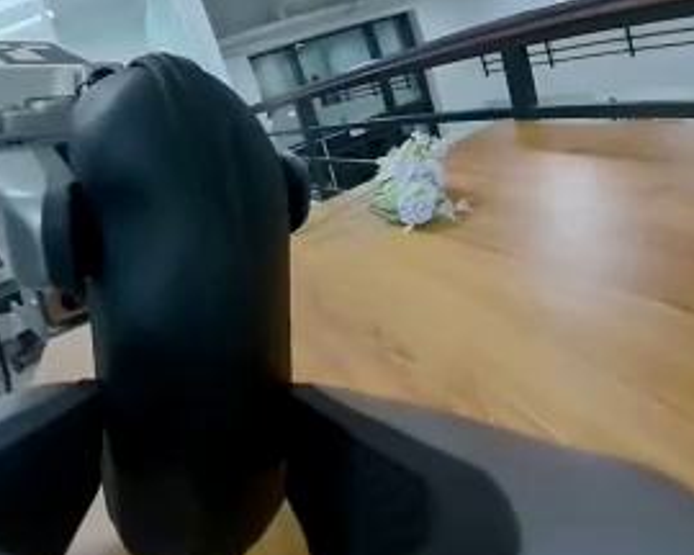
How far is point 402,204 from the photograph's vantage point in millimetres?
507

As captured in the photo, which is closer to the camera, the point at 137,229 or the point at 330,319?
the point at 137,229

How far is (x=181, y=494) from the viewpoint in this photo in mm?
89

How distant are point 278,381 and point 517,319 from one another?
0.282 m

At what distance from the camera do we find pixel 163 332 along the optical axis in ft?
0.251

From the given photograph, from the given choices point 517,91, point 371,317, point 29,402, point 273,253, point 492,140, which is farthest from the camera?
point 517,91

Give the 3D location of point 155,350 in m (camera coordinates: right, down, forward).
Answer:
(-0.039, 0.017, 0.077)

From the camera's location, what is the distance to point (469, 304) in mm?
369

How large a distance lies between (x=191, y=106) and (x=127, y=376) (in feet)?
0.205

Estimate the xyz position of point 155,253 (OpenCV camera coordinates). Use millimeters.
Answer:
(-38, -4, 72)

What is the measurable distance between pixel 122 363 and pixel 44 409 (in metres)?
0.020

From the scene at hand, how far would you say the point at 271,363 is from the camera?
0.313ft

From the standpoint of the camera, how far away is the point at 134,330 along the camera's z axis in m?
0.075

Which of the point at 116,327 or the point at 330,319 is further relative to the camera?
the point at 330,319

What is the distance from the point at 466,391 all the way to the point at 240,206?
0.250m

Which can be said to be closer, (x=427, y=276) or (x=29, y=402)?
(x=29, y=402)

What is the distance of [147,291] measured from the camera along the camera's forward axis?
0.242ft

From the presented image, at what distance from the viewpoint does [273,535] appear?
215 millimetres

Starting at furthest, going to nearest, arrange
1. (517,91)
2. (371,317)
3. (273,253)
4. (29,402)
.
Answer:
(517,91) → (371,317) → (273,253) → (29,402)

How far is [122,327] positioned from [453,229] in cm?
46.1

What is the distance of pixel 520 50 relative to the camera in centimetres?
88.4

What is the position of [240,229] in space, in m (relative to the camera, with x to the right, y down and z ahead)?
(-0.022, -0.010, 0.081)
